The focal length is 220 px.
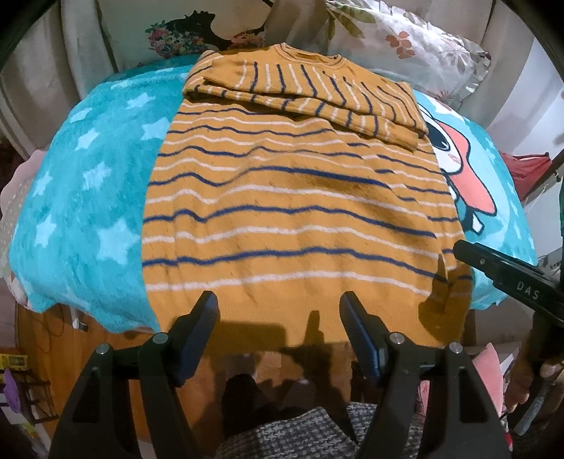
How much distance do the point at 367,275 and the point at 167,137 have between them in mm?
273

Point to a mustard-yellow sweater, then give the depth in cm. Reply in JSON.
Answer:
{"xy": [293, 212], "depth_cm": 19.7}

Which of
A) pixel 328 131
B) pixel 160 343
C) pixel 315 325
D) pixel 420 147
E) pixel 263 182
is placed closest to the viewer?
pixel 160 343

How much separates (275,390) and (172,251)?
14.2cm

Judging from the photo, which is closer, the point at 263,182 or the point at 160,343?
the point at 160,343

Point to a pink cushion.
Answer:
(490, 374)

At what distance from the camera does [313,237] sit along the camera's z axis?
185mm

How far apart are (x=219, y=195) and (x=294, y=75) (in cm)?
25.1

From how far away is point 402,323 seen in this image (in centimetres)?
16.2

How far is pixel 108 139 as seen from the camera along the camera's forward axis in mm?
229

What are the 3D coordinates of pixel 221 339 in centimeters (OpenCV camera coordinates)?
(-4.4, 7.9, 15.0)

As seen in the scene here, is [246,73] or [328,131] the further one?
[246,73]

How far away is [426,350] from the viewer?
0.064 metres

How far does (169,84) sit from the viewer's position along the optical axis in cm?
28.6

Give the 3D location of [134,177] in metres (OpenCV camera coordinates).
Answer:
(-0.170, -0.070, 0.208)

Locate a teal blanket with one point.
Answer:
(88,198)

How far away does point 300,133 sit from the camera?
0.798 ft

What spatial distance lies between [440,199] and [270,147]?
232 mm

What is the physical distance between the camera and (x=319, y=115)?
0.240 metres

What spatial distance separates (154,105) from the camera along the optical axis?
262 mm
